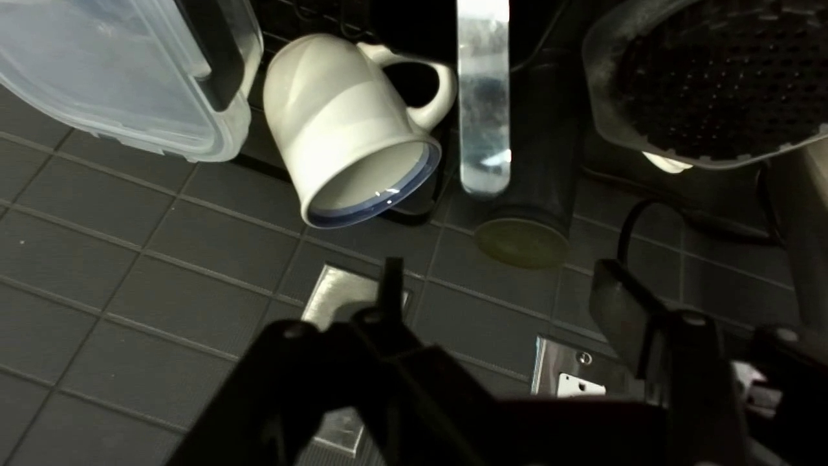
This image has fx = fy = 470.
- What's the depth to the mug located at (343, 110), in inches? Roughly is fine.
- Somewhere near 10 in.
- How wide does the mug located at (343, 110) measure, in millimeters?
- That'd be about 106 mm.
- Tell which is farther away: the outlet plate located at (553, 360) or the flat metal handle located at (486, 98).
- That's the outlet plate.
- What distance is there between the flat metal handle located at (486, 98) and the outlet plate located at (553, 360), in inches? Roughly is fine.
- My estimate is 10 in.
